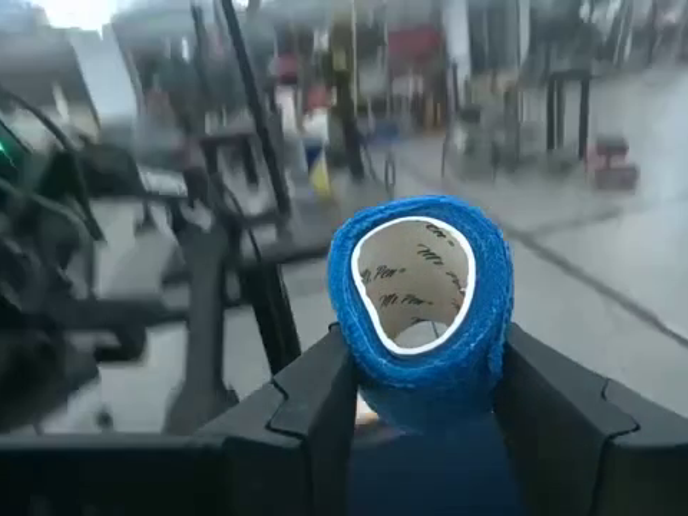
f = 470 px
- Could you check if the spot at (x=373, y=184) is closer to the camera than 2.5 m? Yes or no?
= yes
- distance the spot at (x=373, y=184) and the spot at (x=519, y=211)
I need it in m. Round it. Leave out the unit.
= 2.04
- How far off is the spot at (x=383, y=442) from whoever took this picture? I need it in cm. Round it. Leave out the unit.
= 36
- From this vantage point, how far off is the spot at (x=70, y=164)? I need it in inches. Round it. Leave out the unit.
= 16
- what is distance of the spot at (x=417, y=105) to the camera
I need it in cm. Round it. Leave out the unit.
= 351
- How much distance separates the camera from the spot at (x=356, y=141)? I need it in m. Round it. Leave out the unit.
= 1.45
